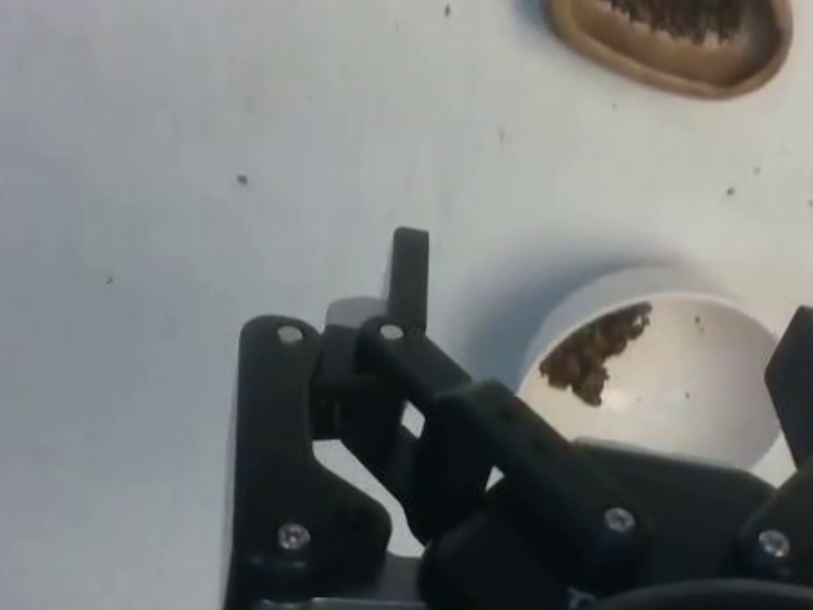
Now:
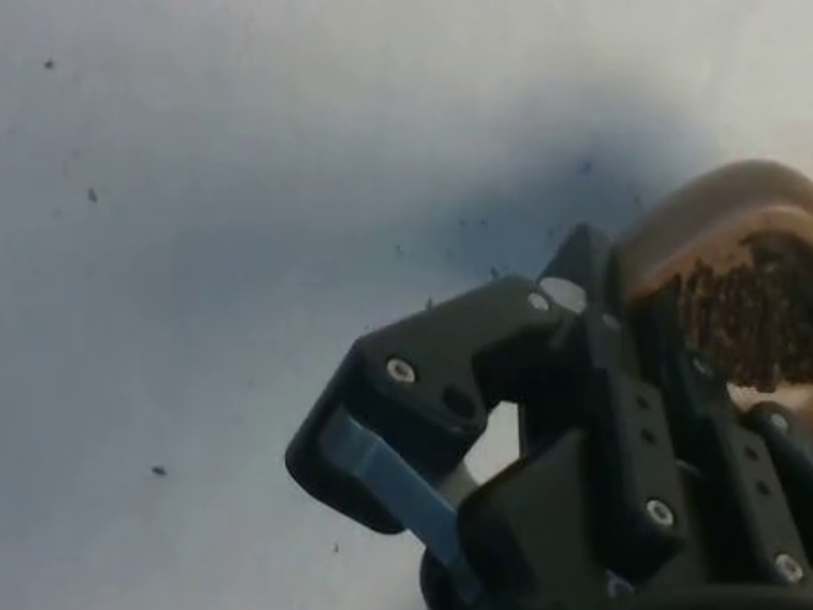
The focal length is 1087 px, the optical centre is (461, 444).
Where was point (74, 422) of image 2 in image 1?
[176, 133]
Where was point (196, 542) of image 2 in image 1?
[275, 255]
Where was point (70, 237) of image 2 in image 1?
out of view
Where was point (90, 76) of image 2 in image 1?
out of view
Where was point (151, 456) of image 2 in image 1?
[236, 167]
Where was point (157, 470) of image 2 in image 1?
[241, 181]
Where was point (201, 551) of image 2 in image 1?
[279, 264]
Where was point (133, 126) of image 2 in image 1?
out of view
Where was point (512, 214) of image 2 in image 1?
out of view
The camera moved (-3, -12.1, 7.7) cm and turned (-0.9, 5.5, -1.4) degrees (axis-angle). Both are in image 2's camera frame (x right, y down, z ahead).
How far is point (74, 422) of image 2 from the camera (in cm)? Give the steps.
In image 1: (176, 133)
Lens distortion: small
With the camera's turn undone = (176, 133) rotated by (0.9, -5.5, 1.4) degrees = (68, 96)
Shift in y = 96 - 422 = -326 px
Pixels from centre = 96 - 444 = -348 px
Depth = (focal length * move down - pixels from centre * move ahead) / shift = (1087 * (-12.1) - (-348) * 7.7) / (-326) = (-13152.7 - (-2679.6)) / (-326) = -10473.1 / (-326) = 32.1 cm
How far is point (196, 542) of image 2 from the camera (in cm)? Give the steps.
In image 1: (275, 255)
Lens distortion: small
With the camera's turn undone = (275, 255) rotated by (0.9, -5.5, 1.4) degrees = (170, 227)
Shift in y = 227 - 542 = -315 px
Pixels from centre = 227 - 444 = -217 px
Depth = (focal length * move down - pixels from centre * move ahead) / shift = (1087 * (-12.1) - (-217) * 7.7) / (-315) = (-13152.7 - (-1670.9)) / (-315) = -11481.8 / (-315) = 36.5 cm
